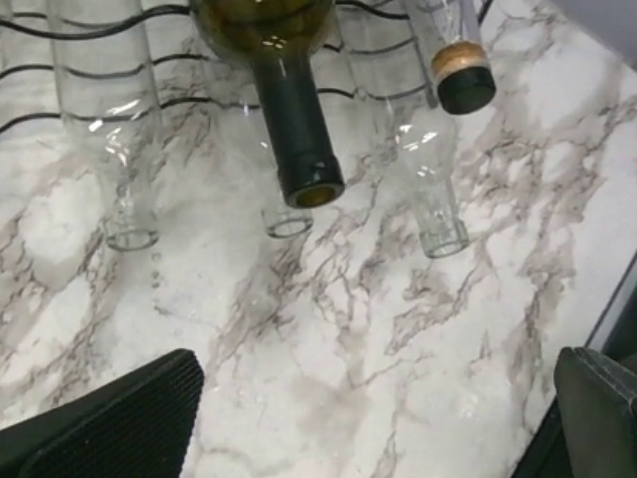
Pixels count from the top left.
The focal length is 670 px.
Q: From where the camera is, is the spot at pixel column 606, row 347 the more distant one compared to the spot at pixel column 59, row 440? Return a boolean.
A: true
Q: From where the camera is, is the spot at pixel column 68, row 82 the more distant one compared to the spot at pixel column 313, row 5? Return a boolean.
A: true
Q: dist the spot at pixel column 68, row 82 to the spot at pixel column 473, row 433 in inches?
A: 14.0 inches
